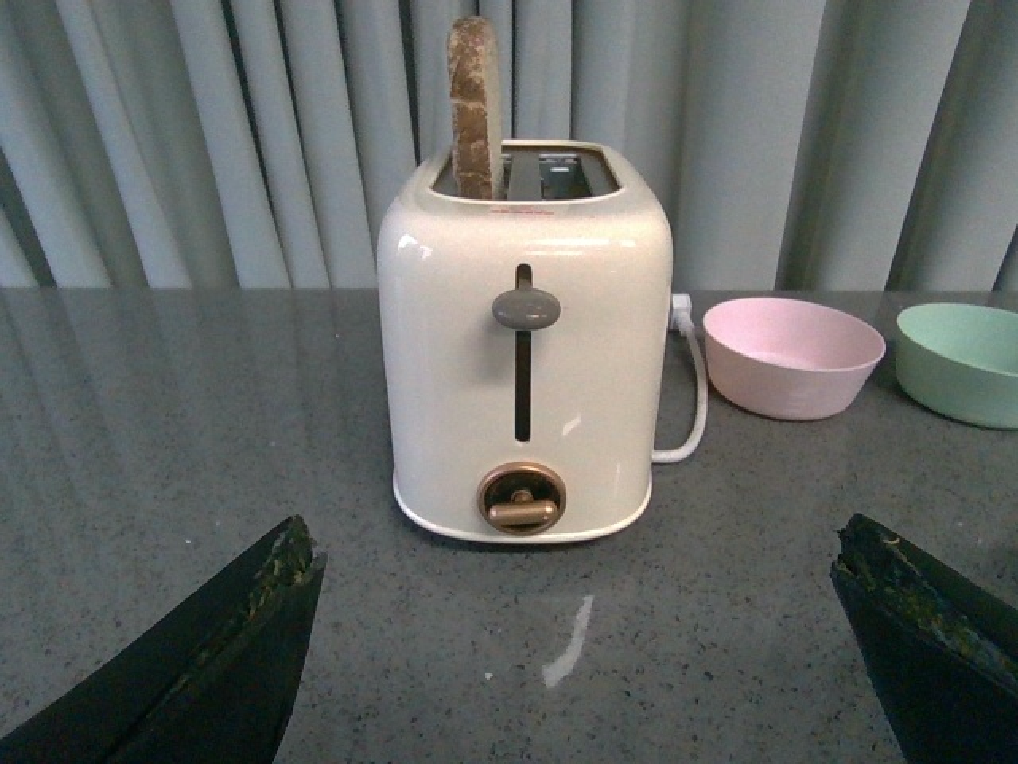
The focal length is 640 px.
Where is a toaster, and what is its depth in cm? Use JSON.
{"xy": [525, 301], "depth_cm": 21.8}
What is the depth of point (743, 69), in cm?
51.4
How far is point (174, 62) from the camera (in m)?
0.54
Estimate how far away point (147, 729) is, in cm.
6.1
